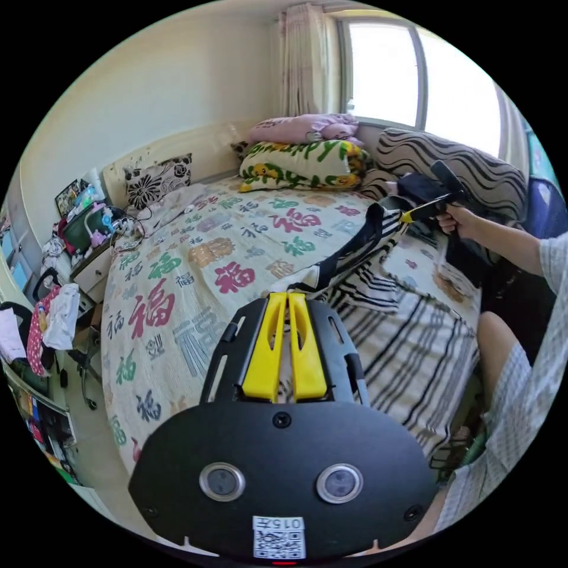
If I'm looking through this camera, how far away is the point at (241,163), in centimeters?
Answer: It's 133.1 cm away.
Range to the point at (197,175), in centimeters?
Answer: It's 116.7 cm away.
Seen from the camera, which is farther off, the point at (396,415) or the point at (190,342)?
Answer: The point at (190,342) is further away.
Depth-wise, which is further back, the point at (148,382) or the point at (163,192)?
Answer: Probably the point at (163,192).
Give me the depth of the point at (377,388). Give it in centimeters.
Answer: 25.3 cm or so.
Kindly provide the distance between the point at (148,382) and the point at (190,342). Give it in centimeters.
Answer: Straight line: 15.9 cm.
